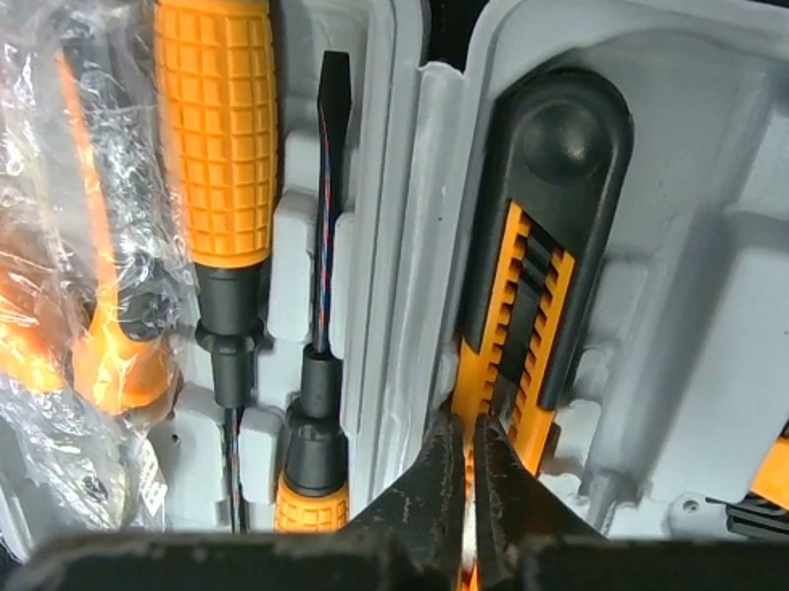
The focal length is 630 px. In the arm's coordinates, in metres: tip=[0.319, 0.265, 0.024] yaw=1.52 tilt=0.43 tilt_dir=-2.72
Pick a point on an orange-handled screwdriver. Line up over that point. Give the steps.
Orange-handled screwdriver: pixel (213, 31)
Where the gripper would land: (472, 433)
Error right in the image: about -0.043 m
Error up in the image: about 0.086 m
Image right, in the arm's axes = (cos(yaw), sin(yaw)) = (cos(1.52), sin(1.52)) = (0.051, 0.999)
Image up, in the arm's axes = (-sin(yaw), cos(yaw)) = (-0.999, 0.051)
Move = error right * image right + error up * image up = -0.043 * (0.051, 0.999) + 0.086 * (-0.999, 0.051) = (-0.088, -0.039) m
Target = tip + move = (0.319, 0.265) + (-0.088, -0.039) = (0.231, 0.226) m
Length of the move = sqrt((-0.088)^2 + (-0.039)^2) = 0.096 m
Lined up before the move (within 0.02 m)? 0.096 >= 0.02, so no
